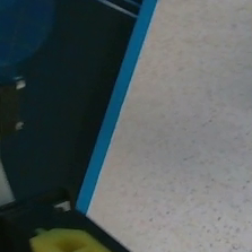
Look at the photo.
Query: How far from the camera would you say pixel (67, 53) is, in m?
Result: Close to 0.735 m.
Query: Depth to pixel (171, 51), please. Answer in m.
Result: Roughly 0.608 m from the viewpoint.
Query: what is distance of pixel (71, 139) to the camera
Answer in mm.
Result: 757 mm.
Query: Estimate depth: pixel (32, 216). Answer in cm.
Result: Somewhere near 18.4 cm.
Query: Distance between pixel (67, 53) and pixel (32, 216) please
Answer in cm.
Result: I get 57.3 cm.
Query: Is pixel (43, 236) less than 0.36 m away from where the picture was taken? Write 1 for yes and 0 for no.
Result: 1
